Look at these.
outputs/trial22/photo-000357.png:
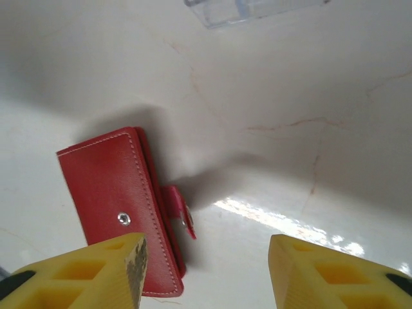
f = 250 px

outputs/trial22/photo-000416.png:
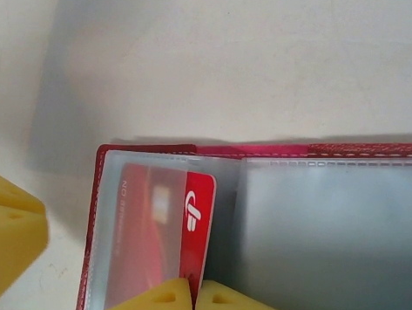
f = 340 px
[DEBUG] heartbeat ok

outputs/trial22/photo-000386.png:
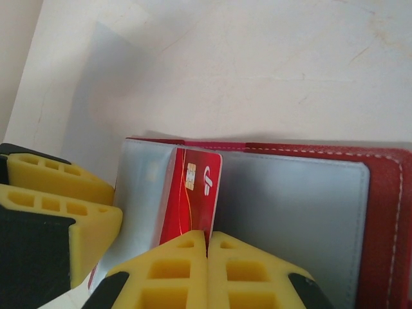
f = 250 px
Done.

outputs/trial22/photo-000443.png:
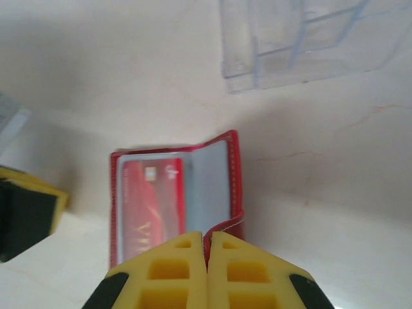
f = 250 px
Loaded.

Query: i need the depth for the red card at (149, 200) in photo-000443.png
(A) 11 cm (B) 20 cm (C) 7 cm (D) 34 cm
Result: (B)
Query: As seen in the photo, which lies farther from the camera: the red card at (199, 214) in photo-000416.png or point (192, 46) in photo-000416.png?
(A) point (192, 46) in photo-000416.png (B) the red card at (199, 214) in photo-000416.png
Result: (A)
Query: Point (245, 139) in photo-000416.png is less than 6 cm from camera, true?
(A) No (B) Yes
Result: (A)
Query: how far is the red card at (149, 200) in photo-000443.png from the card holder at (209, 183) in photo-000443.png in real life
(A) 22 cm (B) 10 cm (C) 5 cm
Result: (C)
